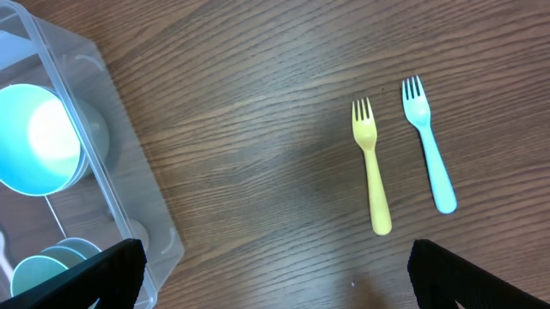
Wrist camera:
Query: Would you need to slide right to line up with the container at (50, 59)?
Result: Nope.
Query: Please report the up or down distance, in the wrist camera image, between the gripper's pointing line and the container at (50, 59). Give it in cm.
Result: 4.5 cm up.
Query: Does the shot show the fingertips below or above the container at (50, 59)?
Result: Below.
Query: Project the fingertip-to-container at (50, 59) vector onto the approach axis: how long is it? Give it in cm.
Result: 18.3 cm.
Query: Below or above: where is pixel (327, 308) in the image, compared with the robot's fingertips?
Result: Below.
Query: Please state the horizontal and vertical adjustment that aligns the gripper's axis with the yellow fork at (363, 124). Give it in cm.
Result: 10.0 cm right, then 2.8 cm down.
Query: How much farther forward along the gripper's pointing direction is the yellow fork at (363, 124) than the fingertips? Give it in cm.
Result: 22.3 cm.
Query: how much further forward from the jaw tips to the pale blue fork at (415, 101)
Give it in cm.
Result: 22.3 cm.
